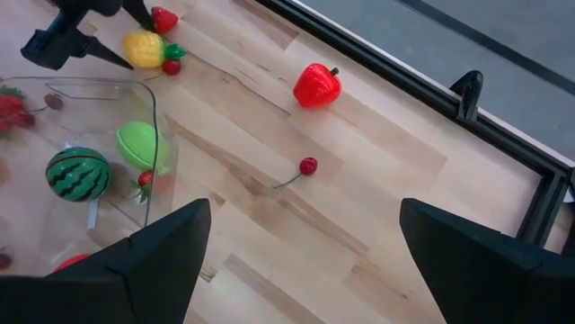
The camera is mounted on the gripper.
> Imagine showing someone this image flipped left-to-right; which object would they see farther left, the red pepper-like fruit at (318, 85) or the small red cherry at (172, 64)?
the red pepper-like fruit
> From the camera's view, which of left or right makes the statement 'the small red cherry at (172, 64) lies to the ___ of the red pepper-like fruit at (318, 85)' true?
left
